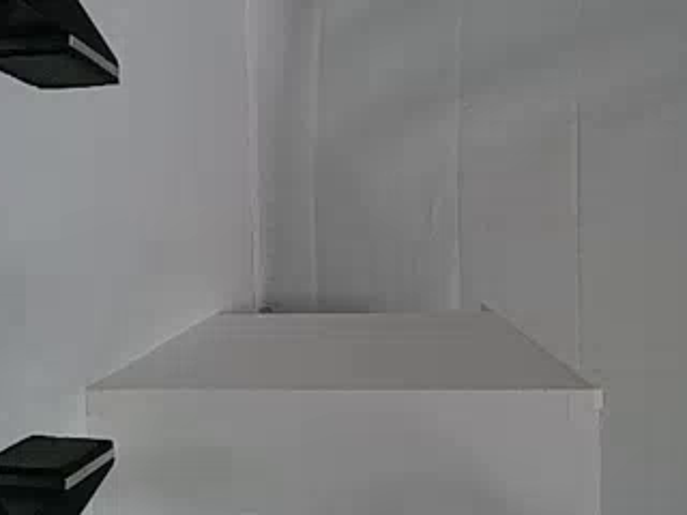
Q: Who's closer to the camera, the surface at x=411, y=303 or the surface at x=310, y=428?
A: That's the surface at x=310, y=428.
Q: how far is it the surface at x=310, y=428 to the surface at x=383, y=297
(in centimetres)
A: ~59.6 cm
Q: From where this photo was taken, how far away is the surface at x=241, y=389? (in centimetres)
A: Maybe 36.7 cm.
